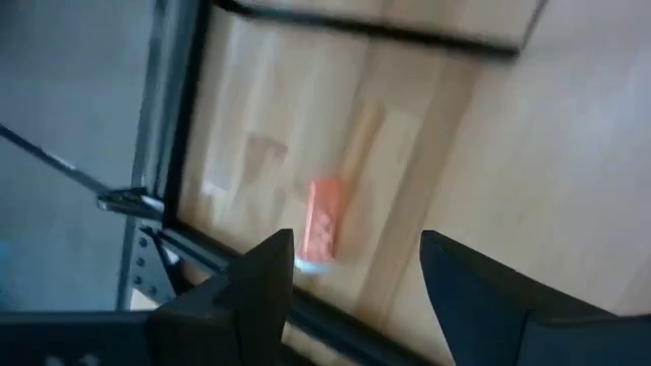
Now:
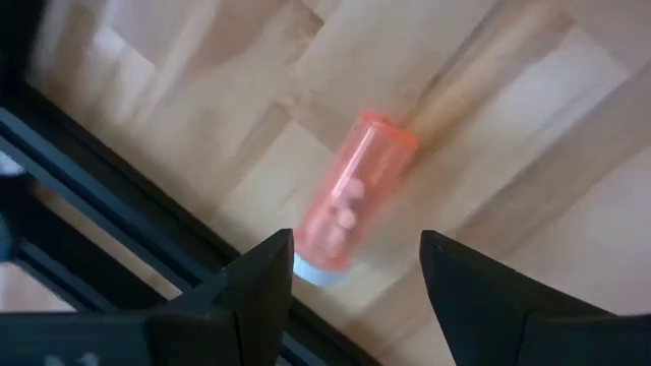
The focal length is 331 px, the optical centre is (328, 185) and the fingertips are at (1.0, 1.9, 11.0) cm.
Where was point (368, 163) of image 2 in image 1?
[326, 203]
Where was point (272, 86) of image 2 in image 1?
[274, 182]
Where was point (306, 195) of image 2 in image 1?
[304, 232]
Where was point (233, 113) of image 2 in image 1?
[262, 201]
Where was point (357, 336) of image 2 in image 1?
[363, 316]
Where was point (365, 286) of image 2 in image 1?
[354, 279]
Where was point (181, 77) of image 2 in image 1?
[238, 192]
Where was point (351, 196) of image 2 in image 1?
[324, 224]
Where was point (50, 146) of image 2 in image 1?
[189, 241]
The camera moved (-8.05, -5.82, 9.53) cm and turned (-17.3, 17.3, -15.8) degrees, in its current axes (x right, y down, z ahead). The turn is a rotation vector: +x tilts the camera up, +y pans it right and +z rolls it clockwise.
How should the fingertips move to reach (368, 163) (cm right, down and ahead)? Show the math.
Same point in image 1: (326, 203)
Lens distortion: small
With the camera's turn undone = (326, 203) rotated by (17.3, -17.3, 15.8) degrees = (231, 84)
Parallax in x = 231 - 368 = -137 px
Pixels from centre = 231 - 328 = -97 px
Depth = (focal length * move right - pixels from centre * move ahead) / parallax = (331 * (-8.05) - (-97) * 9.53) / (-137) = (-2664.55 - (-924.41)) / (-137) = -1740.14 / (-137) = 12.7 cm
Right of the camera = (x - centre x) * depth / focal length = (368 - 328) * 12.7 / 331 = 1.5 cm
Down from the camera = (y - centre y) * depth / focal length = (163 - 185) * 12.7 / 331 = -0.8 cm
Offset = (right, down, depth) - fingertips = (1.5, -0.8, 12.7) - (1.0, 1.9, 11.0) = (0.5, -2.7, 1.7) cm
Between the fingers? no
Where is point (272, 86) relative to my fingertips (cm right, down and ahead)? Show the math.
Same point in image 1: (274, 182)
Lens distortion: small
With the camera's turn undone = (274, 182) rotated by (17.3, -17.3, 15.8) degrees = (175, 40)
Parallax in x = 175 - 272 = -97 px
Pixels from centre = 175 - 328 = -153 px
Depth = (focal length * move right - pixels from centre * move ahead) / parallax = (331 * (-8.05) - (-153) * 9.53) / (-97) = (-2664.55 - (-1458.09)) / (-97) = -1206.46 / (-97) = 12.4 cm
Right of the camera = (x - centre x) * depth / focal length = (272 - 328) * 12.4 / 331 = -2.1 cm
Down from the camera = (y - centre y) * depth / focal length = (86 - 185) * 12.4 / 331 = -3.7 cm
Offset = (right, down, depth) - fingertips = (-2.1, -3.7, 12.4) - (1.0, 1.9, 11.0) = (-3.1, -5.6, 1.4) cm
Between the fingers? no
